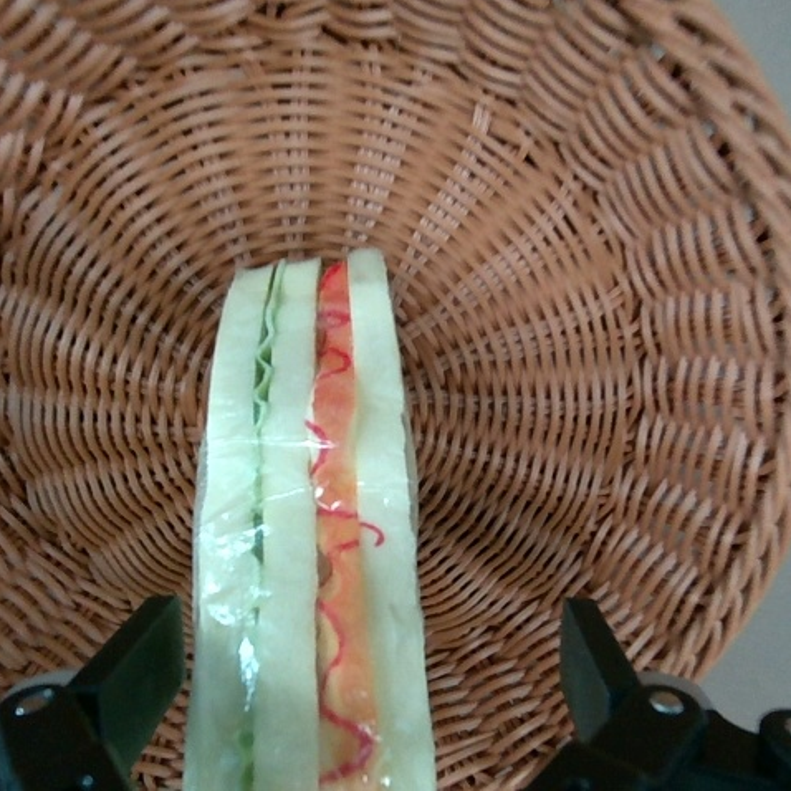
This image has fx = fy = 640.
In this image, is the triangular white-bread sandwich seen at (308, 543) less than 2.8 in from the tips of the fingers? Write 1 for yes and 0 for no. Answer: 1
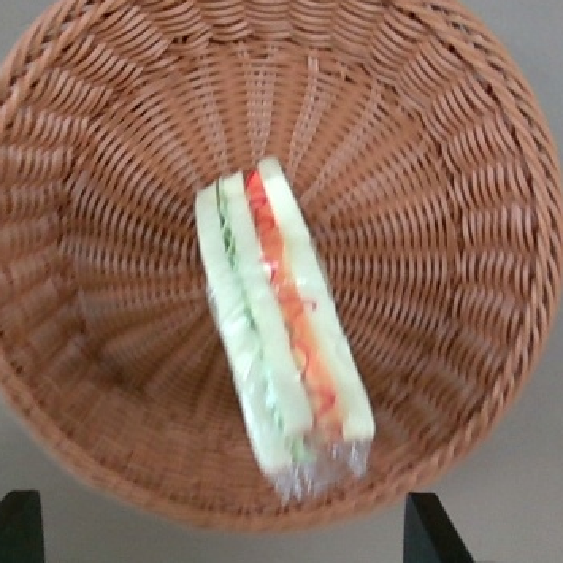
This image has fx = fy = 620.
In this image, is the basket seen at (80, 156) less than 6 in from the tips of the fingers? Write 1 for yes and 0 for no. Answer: 0
